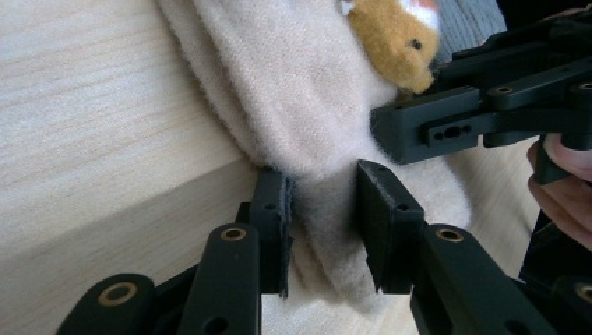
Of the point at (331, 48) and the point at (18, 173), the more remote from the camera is the point at (331, 48).
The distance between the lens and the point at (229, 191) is 10.6 cm.
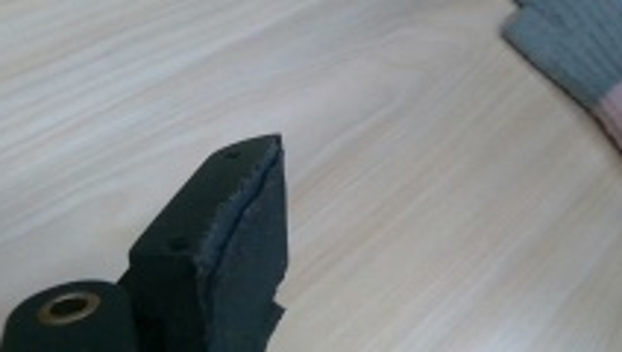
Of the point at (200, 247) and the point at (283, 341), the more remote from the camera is the point at (283, 341).
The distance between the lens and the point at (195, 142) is 26.4 cm.
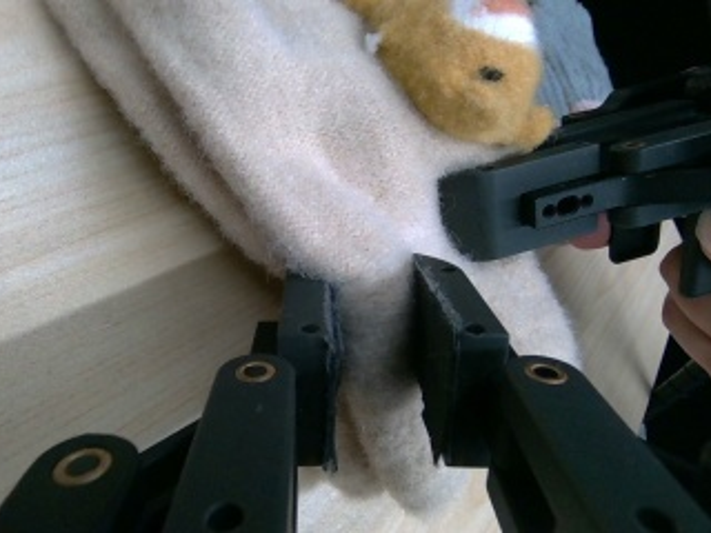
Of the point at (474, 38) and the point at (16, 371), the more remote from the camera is the point at (474, 38).
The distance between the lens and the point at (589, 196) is 12.4 cm.
